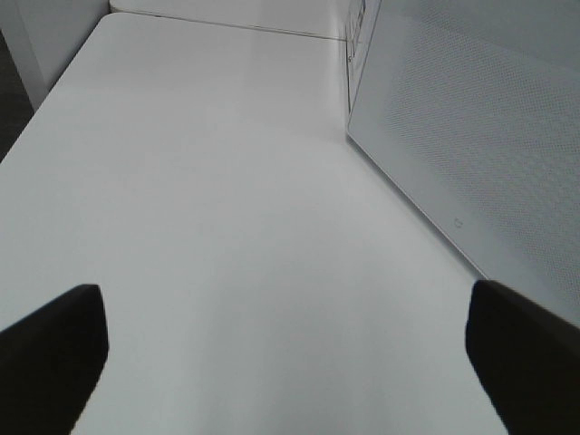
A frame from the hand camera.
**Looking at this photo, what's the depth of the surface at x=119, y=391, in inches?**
12.1 inches

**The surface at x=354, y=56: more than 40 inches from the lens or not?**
no

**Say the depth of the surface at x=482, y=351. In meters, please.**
0.114 meters

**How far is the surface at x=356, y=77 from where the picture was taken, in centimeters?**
50.2 centimeters

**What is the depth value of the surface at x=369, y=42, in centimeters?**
44.5 centimeters

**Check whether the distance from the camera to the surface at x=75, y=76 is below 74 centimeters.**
yes

